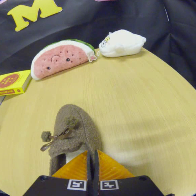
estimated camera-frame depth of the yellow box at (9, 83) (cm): 40.6
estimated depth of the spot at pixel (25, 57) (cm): 60.6
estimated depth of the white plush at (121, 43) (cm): 35.3
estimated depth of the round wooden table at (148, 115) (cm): 21.2
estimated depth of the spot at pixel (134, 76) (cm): 33.0
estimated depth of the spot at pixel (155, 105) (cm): 22.6
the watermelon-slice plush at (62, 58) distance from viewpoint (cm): 39.9
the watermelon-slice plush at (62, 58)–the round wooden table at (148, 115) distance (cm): 38.6
